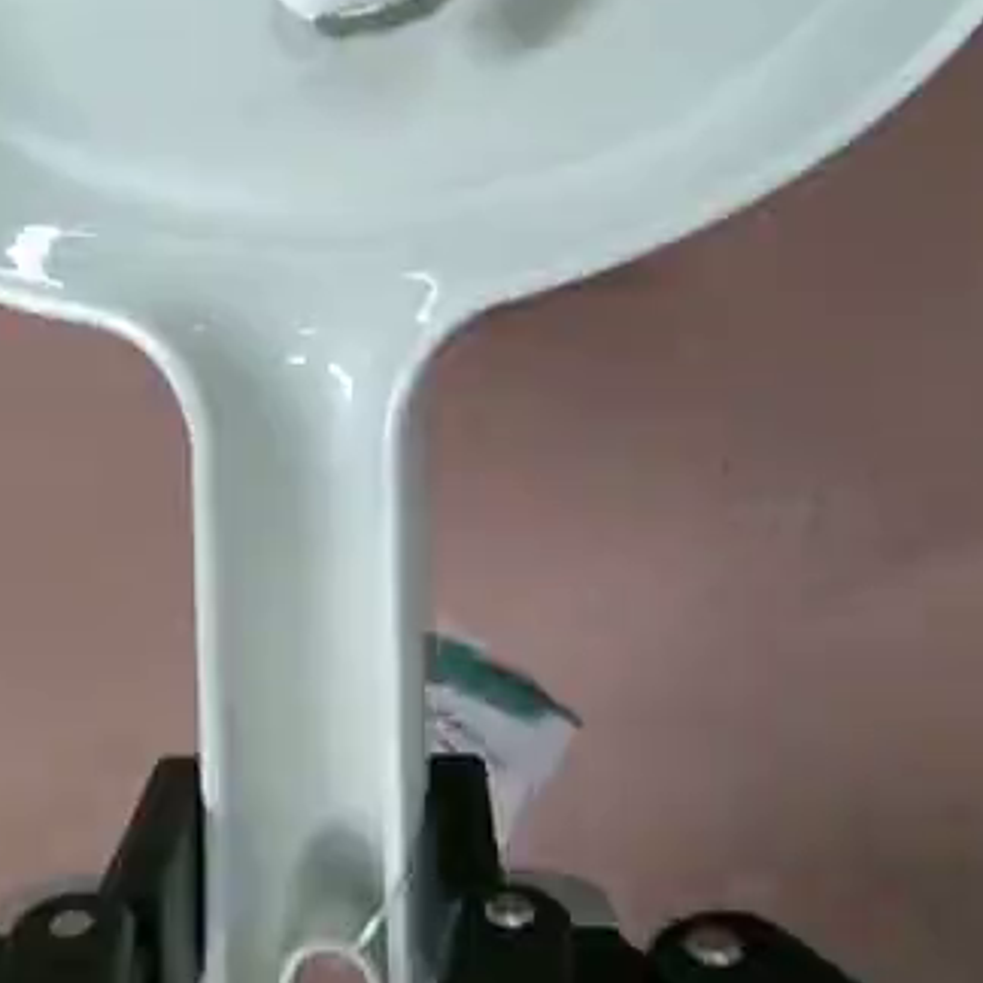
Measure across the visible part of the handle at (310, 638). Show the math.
True span ≈ 8.1 cm
Edges: (295, 313), (326, 952)
Span in the image = √((326 - 295)² + (952 - 313)²) = 640 px
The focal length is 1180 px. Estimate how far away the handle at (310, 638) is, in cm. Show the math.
Depth = focal length × true span / span in the image = 1180 × 8.1 / 640 = 14.9 cm
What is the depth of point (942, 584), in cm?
29.3
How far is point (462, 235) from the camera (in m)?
0.186
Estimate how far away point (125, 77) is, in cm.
21.0
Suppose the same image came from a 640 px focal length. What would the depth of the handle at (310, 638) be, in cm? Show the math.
Depth = focal length × true span / span in the image = 640 × 8.1 / 640 = 8.1 cm
